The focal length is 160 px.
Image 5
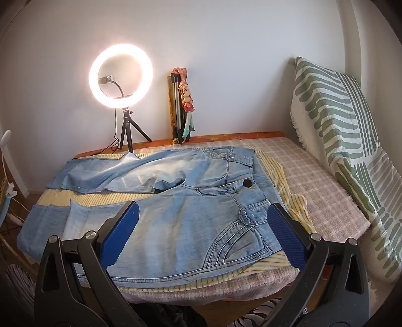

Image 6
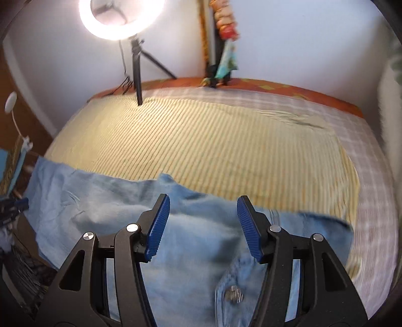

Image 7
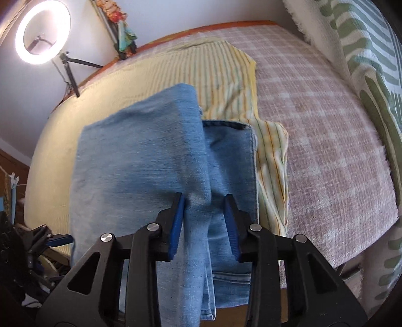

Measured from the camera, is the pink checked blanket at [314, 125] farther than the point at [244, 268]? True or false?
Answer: True.
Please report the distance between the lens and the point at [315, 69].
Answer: 20.2cm.
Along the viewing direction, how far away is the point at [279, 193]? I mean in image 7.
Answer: 14.3cm.
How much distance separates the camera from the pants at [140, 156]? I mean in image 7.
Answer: 14.4cm.
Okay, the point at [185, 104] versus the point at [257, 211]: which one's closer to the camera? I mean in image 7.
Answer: The point at [257, 211].
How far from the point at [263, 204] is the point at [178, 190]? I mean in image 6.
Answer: 12.2cm.
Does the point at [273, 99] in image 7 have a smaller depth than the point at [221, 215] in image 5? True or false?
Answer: True.
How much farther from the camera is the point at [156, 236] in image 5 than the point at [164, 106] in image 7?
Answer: 15.0cm.
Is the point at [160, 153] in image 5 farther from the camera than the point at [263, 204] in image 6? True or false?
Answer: True.
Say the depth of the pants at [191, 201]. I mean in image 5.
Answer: 36.6cm.
